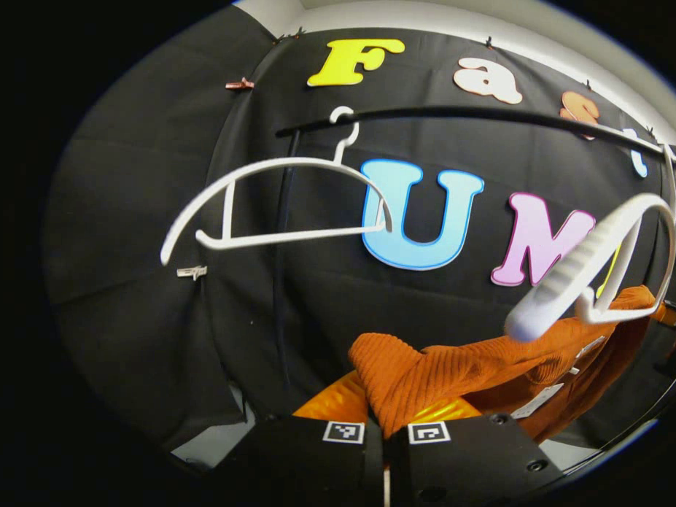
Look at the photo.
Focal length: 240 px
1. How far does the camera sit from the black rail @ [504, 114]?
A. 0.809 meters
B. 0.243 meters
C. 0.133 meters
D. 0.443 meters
C.
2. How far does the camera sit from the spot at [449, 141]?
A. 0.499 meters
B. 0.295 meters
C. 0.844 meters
A.
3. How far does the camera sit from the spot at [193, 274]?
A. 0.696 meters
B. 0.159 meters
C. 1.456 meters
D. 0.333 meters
A.
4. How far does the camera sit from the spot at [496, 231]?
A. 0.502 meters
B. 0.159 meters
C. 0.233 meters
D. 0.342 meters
A.
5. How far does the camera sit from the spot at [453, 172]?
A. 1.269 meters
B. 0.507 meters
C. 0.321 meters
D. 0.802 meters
B.
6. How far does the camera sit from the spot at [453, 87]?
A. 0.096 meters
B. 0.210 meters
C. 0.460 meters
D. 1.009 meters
C.
